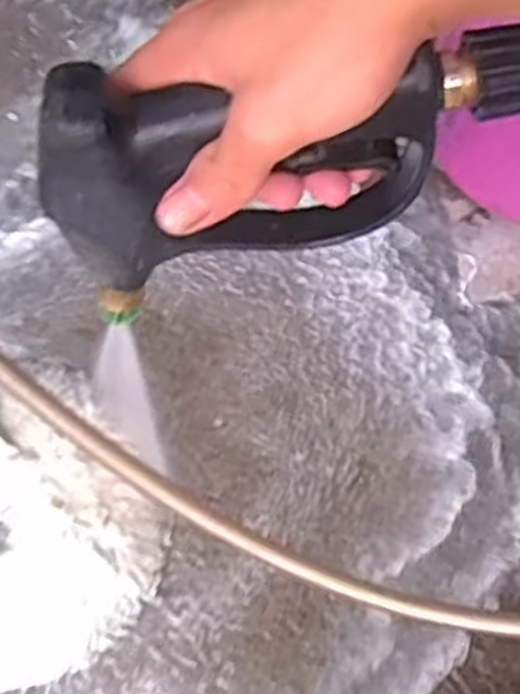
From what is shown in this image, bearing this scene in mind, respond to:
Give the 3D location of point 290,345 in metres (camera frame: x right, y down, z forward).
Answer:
(0.026, -0.003, 0.746)

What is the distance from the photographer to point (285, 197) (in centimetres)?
34.2

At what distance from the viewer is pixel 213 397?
0.734 m

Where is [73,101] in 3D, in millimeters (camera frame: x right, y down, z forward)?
(-59, -80, 296)

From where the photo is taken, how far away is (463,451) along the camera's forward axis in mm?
722

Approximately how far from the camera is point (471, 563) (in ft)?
2.306

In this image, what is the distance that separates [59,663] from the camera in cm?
68.9

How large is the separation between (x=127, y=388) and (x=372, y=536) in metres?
0.219

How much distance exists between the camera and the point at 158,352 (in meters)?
0.746

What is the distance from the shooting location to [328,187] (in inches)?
13.50

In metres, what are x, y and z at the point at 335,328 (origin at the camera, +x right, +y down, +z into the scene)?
(0.063, -0.017, 0.749)

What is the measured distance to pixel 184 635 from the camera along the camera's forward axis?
69.4cm

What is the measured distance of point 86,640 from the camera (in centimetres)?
68.8
